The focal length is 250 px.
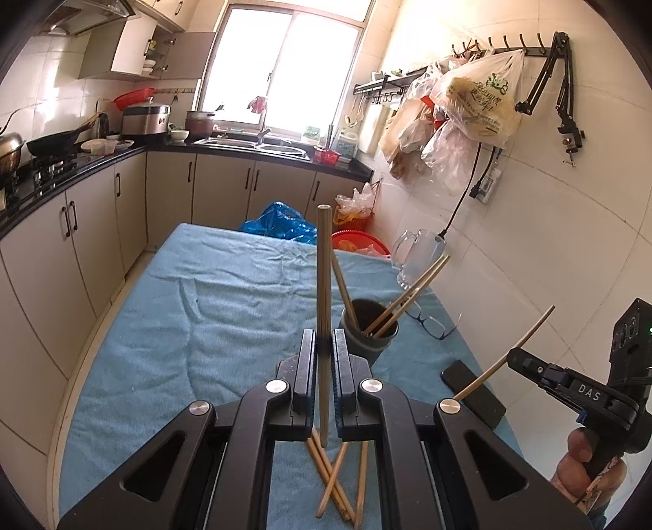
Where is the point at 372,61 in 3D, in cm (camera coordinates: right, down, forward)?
(38.3, -166.5, 144.3)

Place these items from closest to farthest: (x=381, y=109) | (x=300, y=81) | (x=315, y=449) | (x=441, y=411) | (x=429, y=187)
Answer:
(x=441, y=411) → (x=315, y=449) → (x=429, y=187) → (x=381, y=109) → (x=300, y=81)

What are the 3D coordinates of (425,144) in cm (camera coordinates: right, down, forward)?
(41.5, -52.3, 87.4)

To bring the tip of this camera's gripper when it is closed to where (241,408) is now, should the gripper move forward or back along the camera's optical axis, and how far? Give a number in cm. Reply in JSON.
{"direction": "back", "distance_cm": 6.9}

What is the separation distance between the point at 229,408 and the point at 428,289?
0.68 meters

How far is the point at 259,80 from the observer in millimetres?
1495

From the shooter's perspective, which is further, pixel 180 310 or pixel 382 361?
pixel 382 361

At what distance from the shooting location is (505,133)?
47.2cm

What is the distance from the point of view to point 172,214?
1.39 meters

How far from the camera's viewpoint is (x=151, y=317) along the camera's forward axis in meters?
0.33

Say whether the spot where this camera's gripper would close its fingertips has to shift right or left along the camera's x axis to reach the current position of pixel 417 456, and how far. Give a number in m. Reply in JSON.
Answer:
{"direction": "right", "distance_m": 0.022}

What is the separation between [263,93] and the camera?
1.56 metres

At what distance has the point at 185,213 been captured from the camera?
1407mm

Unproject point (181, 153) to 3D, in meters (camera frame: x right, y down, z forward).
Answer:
(-0.845, -0.700, 1.190)

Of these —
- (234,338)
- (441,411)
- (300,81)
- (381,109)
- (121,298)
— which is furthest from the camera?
(300,81)

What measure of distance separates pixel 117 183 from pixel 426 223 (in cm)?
148.4

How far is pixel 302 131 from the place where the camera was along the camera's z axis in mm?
1784

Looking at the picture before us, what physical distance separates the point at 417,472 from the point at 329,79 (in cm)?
219.6

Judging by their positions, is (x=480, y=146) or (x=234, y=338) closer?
(x=234, y=338)

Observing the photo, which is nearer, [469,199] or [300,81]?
[469,199]

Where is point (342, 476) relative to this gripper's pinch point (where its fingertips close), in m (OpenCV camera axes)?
(0.022, 0.210, 0.094)

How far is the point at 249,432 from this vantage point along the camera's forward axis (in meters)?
0.05

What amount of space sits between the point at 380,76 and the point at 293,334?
4.964 feet

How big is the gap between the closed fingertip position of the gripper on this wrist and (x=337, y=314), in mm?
350

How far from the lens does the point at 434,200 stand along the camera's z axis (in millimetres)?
884

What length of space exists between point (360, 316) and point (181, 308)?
293 mm

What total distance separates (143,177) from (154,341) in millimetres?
1420
